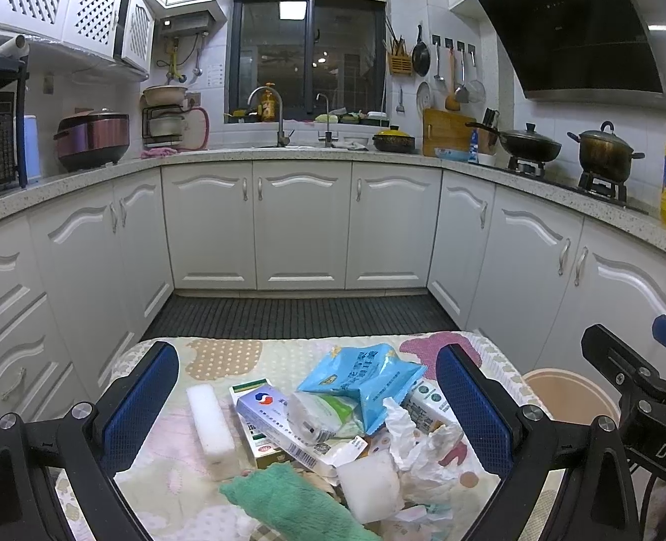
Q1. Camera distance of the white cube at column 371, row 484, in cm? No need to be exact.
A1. 20 cm.

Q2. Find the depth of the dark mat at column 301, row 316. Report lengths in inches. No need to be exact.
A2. 57 in.

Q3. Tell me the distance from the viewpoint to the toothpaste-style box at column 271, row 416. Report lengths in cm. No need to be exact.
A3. 26 cm.

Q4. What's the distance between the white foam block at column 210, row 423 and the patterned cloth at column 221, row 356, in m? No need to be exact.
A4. 0.18 m.

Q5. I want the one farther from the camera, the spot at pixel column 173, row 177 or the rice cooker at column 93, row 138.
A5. The spot at pixel column 173, row 177.

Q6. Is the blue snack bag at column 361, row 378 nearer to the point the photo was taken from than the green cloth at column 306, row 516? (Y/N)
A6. N.

